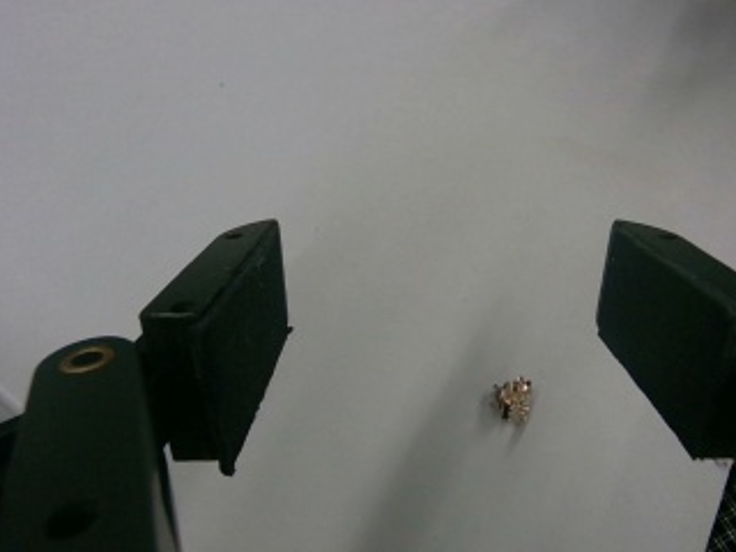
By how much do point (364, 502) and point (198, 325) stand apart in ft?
0.32

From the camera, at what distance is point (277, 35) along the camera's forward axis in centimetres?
25.7

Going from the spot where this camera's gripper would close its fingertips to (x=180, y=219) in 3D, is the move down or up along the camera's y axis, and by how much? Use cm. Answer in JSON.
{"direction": "up", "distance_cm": 2.8}

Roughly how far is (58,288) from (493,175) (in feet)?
0.56

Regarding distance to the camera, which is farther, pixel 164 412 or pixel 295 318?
pixel 295 318

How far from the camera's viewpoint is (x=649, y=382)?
0.09 meters

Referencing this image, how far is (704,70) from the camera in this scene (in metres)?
0.23

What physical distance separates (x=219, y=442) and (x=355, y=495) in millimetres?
82

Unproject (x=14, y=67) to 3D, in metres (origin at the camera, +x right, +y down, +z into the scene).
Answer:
(-0.168, -0.100, 0.250)

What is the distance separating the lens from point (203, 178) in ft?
0.69

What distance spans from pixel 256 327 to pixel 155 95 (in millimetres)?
190

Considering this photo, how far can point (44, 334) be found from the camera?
17.8 cm

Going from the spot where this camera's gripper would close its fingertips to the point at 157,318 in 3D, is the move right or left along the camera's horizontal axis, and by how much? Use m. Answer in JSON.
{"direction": "left", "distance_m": 0.049}

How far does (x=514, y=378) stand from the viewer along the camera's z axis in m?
0.16

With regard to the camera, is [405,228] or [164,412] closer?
[164,412]

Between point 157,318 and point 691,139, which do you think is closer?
point 157,318

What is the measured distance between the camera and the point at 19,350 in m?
0.17

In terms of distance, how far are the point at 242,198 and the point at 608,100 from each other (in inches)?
6.77

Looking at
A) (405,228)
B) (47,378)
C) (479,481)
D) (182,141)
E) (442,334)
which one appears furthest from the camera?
(182,141)

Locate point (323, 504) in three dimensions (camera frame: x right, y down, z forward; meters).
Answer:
(-0.013, 0.066, 0.146)

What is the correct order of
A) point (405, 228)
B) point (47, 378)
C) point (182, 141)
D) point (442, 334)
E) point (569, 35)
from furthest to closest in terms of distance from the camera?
point (569, 35) > point (182, 141) > point (405, 228) > point (442, 334) > point (47, 378)

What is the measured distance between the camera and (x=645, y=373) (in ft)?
0.30

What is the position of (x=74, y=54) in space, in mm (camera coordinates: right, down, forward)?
(-143, -109, 254)

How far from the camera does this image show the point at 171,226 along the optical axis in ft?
0.65

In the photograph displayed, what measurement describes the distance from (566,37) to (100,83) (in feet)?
0.75

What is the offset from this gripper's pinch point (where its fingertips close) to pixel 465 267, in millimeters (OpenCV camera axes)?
(17, -9, 72)

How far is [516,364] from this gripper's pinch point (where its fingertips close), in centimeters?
6.5
